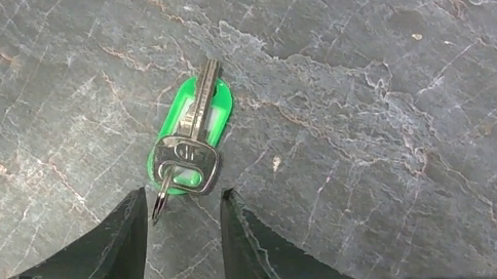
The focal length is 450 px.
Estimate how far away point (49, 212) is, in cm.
17.3
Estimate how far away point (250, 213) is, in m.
0.119
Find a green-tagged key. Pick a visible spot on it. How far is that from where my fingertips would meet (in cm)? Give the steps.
Where the fingertips would meet: at (183, 199), depth ≈ 15.0 cm
Green-tagged key: at (185, 157), depth ≈ 16.6 cm
Ahead = object depth - fingertip depth = 16.6 - 15.0 = 1.6 cm
Right of the fingertips ≈ 0.1 cm
Down from the fingertips ≈ -1.4 cm
Straight-line distance = sqrt(ahead^2 + right^2 + down^2) = sqrt(1.6^2 + 0.1^2 + (-1.4)^2) = 2.1 cm
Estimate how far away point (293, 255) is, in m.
0.089
